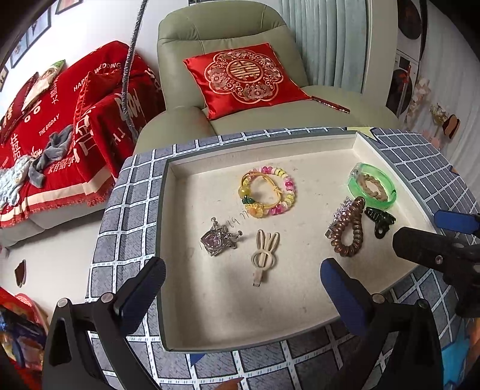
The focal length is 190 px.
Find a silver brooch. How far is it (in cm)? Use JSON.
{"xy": [217, 238], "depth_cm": 16.6}
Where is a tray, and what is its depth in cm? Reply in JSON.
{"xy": [210, 307], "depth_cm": 13.6}
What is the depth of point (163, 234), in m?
0.158
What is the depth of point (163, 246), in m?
0.151
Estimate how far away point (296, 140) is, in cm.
23.5
